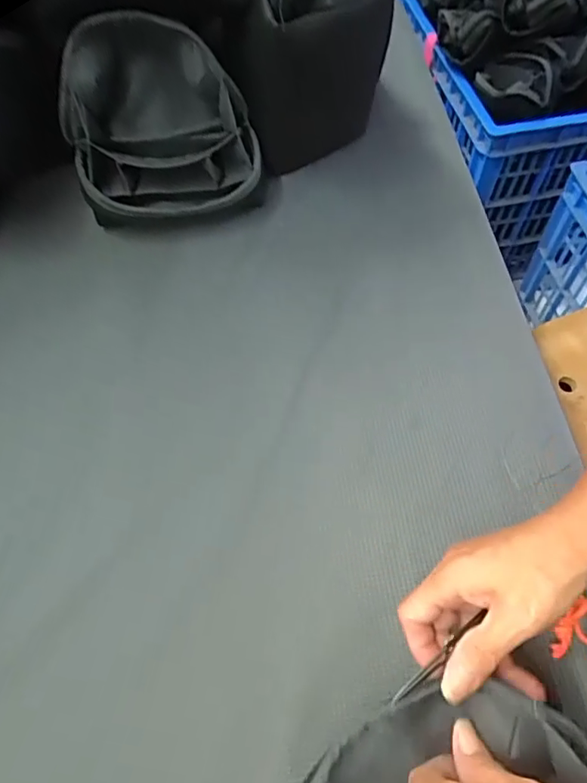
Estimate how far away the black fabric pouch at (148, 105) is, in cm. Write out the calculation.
Edge pixels: (154, 14), (154, 221)
Physical span: about 19.0 cm
Span in the image = 221 - 14 = 207 px
Focal length: about 520 px
Distance from the camera = focal length * physical span / span in the image = 520 * 19.0 / 207 = 47.7 cm
